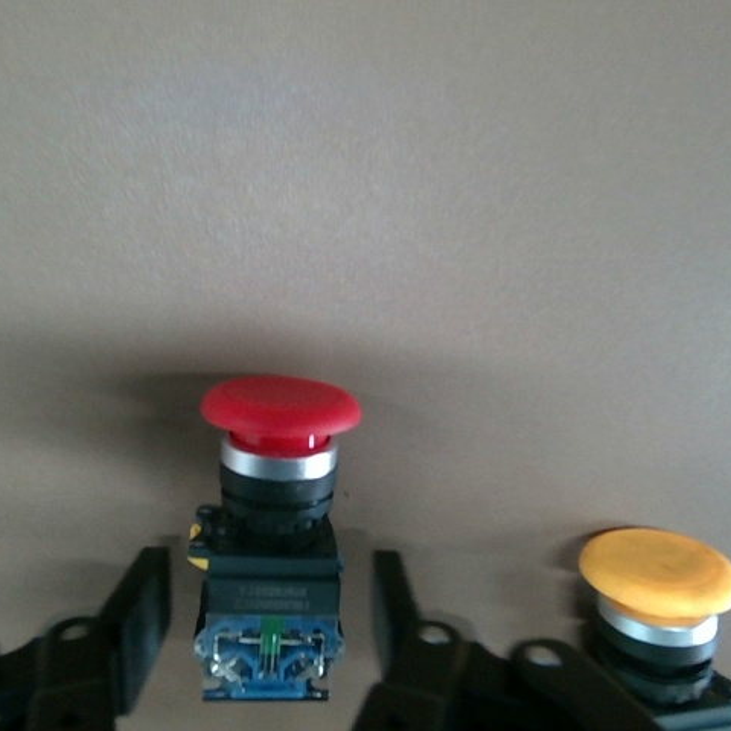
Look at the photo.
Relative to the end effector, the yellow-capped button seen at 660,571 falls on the right.
